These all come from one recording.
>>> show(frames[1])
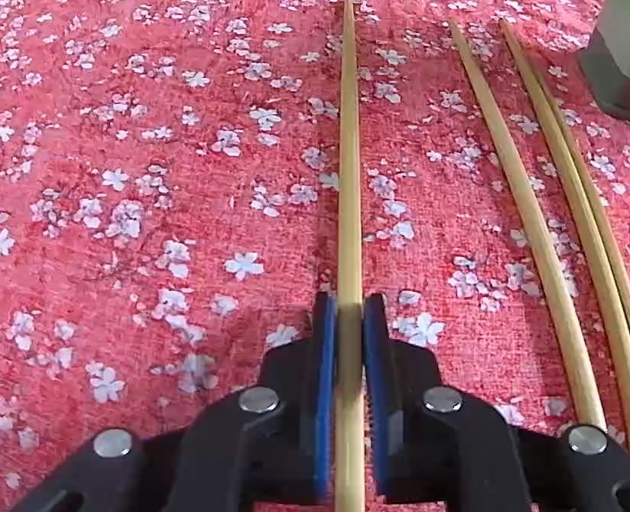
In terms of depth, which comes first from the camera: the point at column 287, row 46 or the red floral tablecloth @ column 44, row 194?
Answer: red floral tablecloth @ column 44, row 194
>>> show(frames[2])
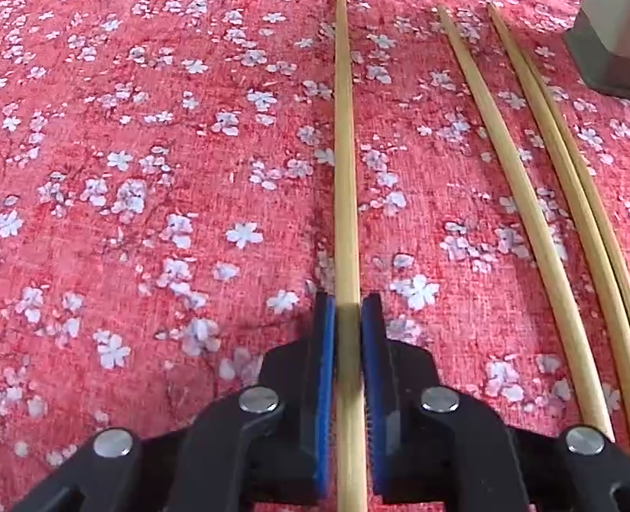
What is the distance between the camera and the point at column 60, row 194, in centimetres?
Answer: 15.4
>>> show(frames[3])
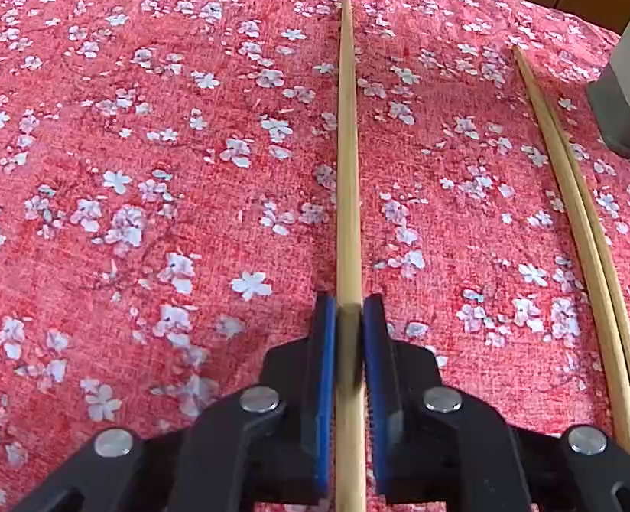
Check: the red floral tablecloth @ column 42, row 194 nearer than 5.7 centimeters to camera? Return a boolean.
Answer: False
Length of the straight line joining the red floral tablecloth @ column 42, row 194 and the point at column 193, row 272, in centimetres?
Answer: 6.3
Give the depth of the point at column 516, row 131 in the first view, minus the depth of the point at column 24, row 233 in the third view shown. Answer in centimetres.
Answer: 4.7
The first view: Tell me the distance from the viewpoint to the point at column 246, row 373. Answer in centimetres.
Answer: 12.4
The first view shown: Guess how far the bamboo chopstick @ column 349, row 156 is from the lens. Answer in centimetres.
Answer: 16.2
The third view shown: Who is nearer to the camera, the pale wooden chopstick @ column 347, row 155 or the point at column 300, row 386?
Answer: point at column 300, row 386
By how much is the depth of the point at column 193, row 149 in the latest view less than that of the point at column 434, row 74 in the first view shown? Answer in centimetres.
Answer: 3.6
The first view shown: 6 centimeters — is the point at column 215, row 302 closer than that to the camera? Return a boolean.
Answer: False
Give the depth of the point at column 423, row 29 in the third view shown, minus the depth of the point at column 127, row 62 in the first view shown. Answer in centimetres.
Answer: 2.9
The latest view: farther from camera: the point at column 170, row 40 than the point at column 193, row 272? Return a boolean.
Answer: True
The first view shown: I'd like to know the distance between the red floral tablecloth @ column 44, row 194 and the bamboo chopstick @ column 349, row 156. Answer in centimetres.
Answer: 11.4
